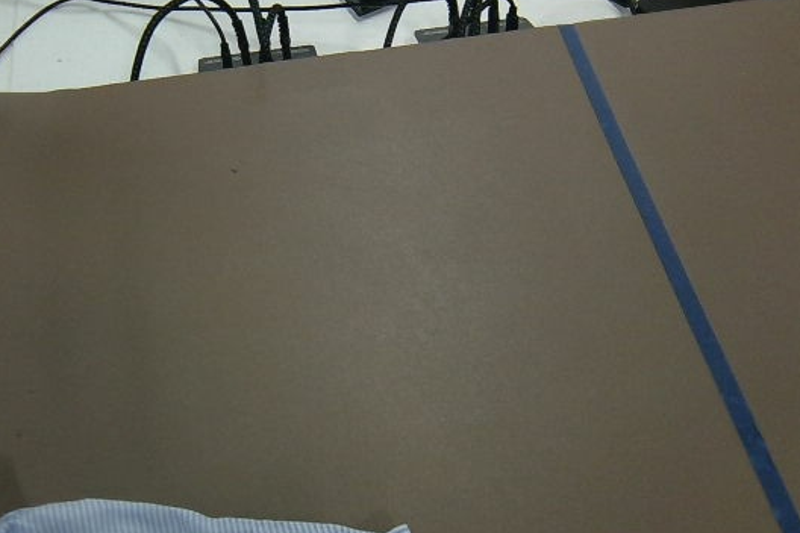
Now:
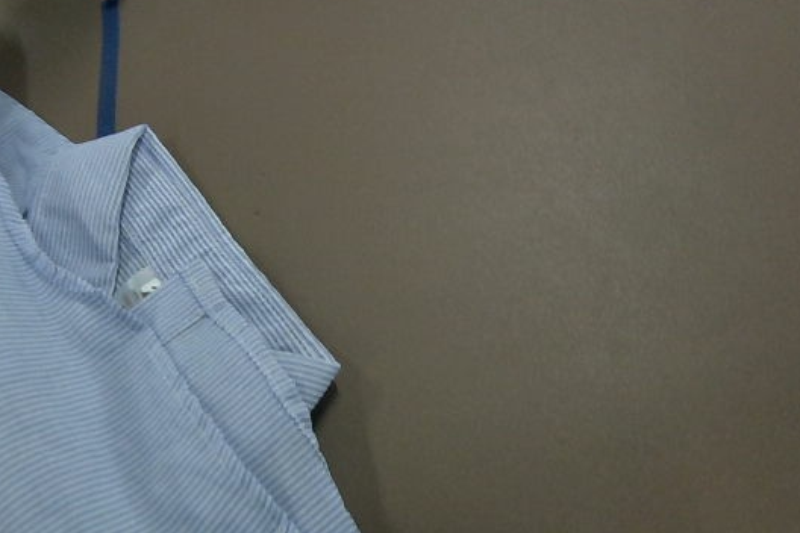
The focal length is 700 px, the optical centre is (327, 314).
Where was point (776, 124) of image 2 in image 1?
[485, 384]
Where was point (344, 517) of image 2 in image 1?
out of view
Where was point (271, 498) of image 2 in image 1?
out of view
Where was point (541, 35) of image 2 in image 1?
[303, 274]
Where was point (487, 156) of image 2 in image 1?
[243, 394]
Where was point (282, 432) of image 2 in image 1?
out of view
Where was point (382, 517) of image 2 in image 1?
out of view
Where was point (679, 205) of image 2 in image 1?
[400, 457]
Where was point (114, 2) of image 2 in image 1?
out of view
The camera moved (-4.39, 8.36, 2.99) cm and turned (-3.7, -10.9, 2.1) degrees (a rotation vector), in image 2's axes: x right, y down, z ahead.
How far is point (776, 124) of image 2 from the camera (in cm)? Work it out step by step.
Match in image 1: (485, 384)
Lens distortion: small
Corrected for the turn = (485, 384) rotated by (3.7, 10.9, -2.1) degrees = (634, 333)
Parallax in y = 333 - 124 = 209 px
Pixels from centre = 333 - 314 = 19 px
Depth = (focal length * move down - pixels from centre * move ahead) / parallax = (700 * 8.36 - 19 * 2.99) / 209 = (5852 - 56.81) / 209 = 5795.19 / 209 = 27.7 cm
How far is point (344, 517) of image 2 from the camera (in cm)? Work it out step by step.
Match in image 1: out of view, so can't triangulate
Depth ≈ 24.2 cm
